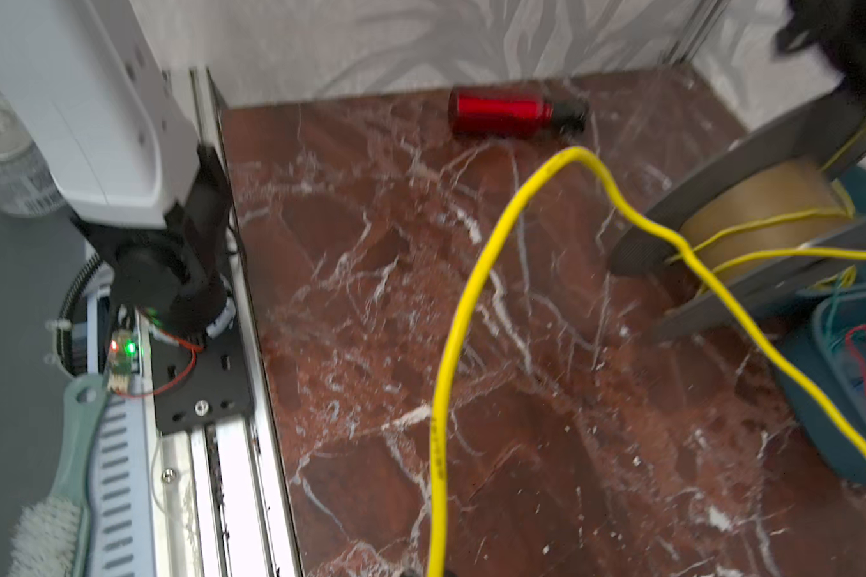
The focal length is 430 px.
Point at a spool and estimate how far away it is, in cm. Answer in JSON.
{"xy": [789, 189], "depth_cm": 25.0}
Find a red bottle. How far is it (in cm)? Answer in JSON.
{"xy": [486, 112], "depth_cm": 50.4}
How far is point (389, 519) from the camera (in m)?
0.332
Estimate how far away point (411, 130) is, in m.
0.525
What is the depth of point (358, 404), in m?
0.368
